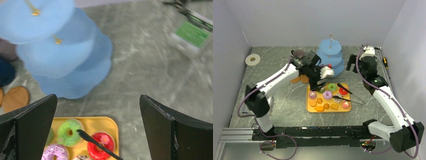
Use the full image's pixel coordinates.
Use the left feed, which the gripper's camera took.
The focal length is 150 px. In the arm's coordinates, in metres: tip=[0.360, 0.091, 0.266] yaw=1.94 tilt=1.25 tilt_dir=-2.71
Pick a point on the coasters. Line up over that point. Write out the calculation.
Coasters: pixel (15, 98)
Spot straight below the gripper: (118, 121)
Error right in the image ≈ -0.315 m
Error up in the image ≈ 0.068 m
Image right, in the arm's axes = (cos(yaw), sin(yaw)) = (cos(1.94), sin(1.94)) = (-0.361, 0.933)
Image up, in the arm's axes = (-sin(yaw), cos(yaw)) = (-0.933, -0.361)
Move = error right · image right + error up · image up = -0.315 · (-0.361, 0.933) + 0.068 · (-0.933, -0.361) = (0.050, -0.318) m
Goal = tip + move = (0.360, 0.091) + (0.050, -0.318) = (0.410, -0.227) m
Length of the move = √(0.050² + (-0.318)²) = 0.322 m
Already lined up (within 0.02 m)? 0.322 ≥ 0.02, so no
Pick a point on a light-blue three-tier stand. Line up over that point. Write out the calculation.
Light-blue three-tier stand: pixel (69, 56)
Spot straight below the gripper: (118, 121)
Error right in the image ≈ -0.104 m
Error up in the image ≈ 0.140 m
Image right, in the arm's axes = (cos(yaw), sin(yaw)) = (cos(1.94), sin(1.94)) = (-0.361, 0.933)
Image up, in the arm's axes = (-sin(yaw), cos(yaw)) = (-0.933, -0.361)
Move = error right · image right + error up · image up = -0.104 · (-0.361, 0.933) + 0.140 · (-0.933, -0.361) = (-0.093, -0.148) m
Goal = tip + move = (0.360, 0.091) + (-0.093, -0.148) = (0.267, -0.057) m
Length of the move = √((-0.093)² + (-0.148)²) = 0.175 m
Already lined up (within 0.02 m)? 0.175 ≥ 0.02, so no
